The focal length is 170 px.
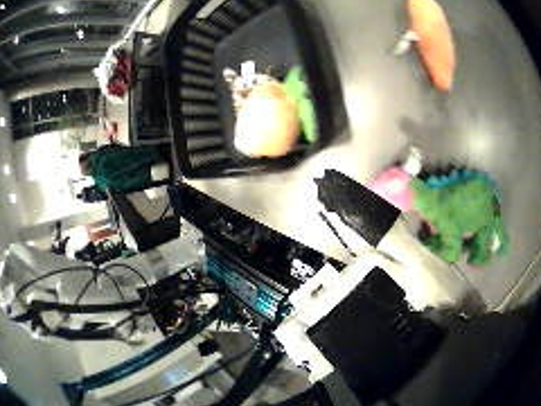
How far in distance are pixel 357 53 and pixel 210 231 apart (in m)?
0.56

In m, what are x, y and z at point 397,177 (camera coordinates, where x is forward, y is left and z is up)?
(0.195, -0.168, 0.030)

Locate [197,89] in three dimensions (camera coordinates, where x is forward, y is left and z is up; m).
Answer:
(0.331, 0.171, 0.274)

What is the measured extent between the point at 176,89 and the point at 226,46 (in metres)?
0.17

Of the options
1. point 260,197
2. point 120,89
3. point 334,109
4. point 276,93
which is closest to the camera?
point 276,93

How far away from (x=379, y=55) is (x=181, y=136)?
0.40m

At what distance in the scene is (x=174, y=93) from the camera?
0.937 feet

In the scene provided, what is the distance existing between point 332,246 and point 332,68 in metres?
0.33

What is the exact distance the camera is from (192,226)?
0.52m

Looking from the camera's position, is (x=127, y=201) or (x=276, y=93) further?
(x=127, y=201)

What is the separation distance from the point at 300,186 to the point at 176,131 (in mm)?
283

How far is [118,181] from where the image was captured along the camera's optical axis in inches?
55.53

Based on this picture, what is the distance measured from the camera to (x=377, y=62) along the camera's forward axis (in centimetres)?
18.6

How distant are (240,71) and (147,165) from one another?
1.96 m

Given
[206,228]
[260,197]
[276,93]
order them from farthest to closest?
[206,228]
[260,197]
[276,93]

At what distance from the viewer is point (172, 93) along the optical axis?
0.927 feet

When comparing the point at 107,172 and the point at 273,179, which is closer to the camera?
the point at 273,179

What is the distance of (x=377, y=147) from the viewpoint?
0.24 meters

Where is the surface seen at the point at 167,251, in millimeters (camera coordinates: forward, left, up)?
(453, 305, -154)

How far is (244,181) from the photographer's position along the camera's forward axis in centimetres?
41.6

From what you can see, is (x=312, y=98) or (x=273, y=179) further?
(x=273, y=179)

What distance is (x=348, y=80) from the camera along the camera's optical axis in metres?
0.22

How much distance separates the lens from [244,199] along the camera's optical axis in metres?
0.43
